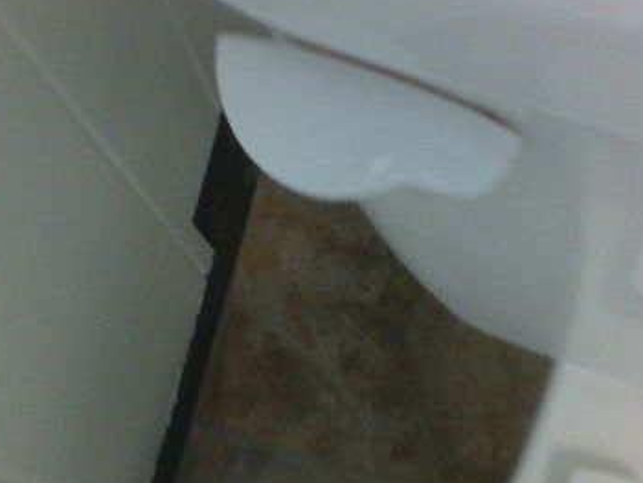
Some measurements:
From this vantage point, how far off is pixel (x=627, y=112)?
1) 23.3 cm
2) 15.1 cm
1)
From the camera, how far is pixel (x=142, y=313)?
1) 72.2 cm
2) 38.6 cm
1)
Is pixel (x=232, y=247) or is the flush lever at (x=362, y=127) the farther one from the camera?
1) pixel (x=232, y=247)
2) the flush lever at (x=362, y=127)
1)
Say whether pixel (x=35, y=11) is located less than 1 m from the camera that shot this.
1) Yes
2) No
1)
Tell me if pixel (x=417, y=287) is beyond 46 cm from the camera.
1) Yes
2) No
1)
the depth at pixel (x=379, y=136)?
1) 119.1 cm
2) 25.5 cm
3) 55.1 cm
2)
